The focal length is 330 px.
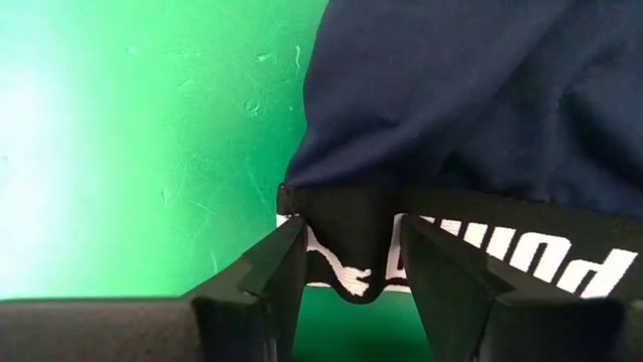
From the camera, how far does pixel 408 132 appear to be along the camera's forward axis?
10.1cm

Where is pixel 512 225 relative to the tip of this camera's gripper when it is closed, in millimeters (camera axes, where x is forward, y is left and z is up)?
(2, -55, 4)

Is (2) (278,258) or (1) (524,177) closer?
(2) (278,258)

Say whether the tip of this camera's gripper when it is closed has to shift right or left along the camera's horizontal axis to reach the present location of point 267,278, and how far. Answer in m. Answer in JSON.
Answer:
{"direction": "left", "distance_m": 0.021}

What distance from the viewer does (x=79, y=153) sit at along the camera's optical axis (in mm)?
98

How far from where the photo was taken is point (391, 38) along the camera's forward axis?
9.7 cm

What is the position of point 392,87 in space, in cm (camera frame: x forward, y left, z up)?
(10.0, -2.2, 2.9)

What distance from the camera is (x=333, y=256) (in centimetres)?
11.2

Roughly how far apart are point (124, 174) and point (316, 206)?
0.061 metres

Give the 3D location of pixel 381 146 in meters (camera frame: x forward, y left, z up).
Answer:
(0.103, -0.019, 0.011)

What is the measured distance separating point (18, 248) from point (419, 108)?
0.139 metres

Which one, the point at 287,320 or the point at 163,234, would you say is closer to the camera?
the point at 287,320

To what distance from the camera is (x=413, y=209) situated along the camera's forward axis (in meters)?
0.110

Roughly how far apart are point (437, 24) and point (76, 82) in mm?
106

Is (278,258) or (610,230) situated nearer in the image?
(278,258)

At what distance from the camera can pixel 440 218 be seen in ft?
0.363

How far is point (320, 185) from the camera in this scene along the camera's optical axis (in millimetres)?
106

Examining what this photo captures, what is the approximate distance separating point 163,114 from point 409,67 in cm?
7.5

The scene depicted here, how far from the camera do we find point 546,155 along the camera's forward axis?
106mm

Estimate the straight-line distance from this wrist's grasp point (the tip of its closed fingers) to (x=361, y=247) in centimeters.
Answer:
0.5

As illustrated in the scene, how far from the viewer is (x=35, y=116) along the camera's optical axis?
0.094m

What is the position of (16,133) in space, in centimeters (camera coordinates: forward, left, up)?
(9.6, 9.0, 1.5)
